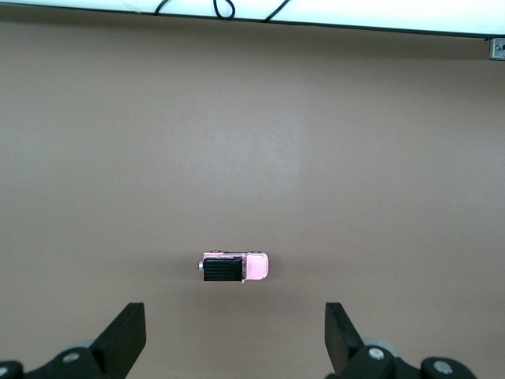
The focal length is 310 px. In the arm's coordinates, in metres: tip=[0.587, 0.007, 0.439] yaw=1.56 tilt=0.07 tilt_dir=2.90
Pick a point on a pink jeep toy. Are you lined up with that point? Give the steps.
Pink jeep toy: pixel (222, 266)
Where the gripper would land: (246, 219)
Offset right in the picture ≈ -0.047 m
Offset up in the picture ≈ -0.081 m
Picture right, in the arm's axes = (cos(yaw), sin(yaw)) = (cos(1.56), sin(1.56)) = (0.011, 1.000)
Picture up, in the arm's axes = (-sin(yaw), cos(yaw)) = (-1.000, 0.011)
Move = offset right × picture right + offset up × picture up = -0.047 × (0.011, 1.000) + (-0.081) × (-1.000, 0.011) = (0.080, -0.048) m
Goal = tip + move = (0.587, 0.007) + (0.080, -0.048) = (0.667, -0.041) m
Length of the move = √(0.080² + (-0.048)²) = 0.093 m
Lined up (within 0.02 m)? 0.093 ≥ 0.02, so no
